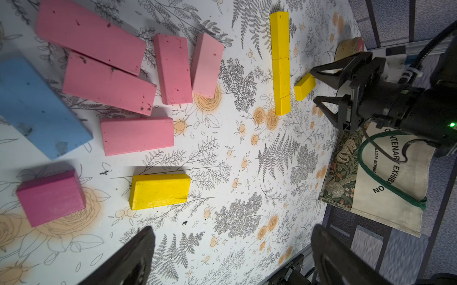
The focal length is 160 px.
The separation between the fingertips and the magenta cube near (x=51, y=197) measures 14 centimeters.
Taken left-right from the claw, the small yellow block near (x=281, y=103) is located 9 centimeters right.
Counting only the direction the gripper points, the small yellow block near (x=281, y=103) is ahead of the jaw tips by 22 centimeters.
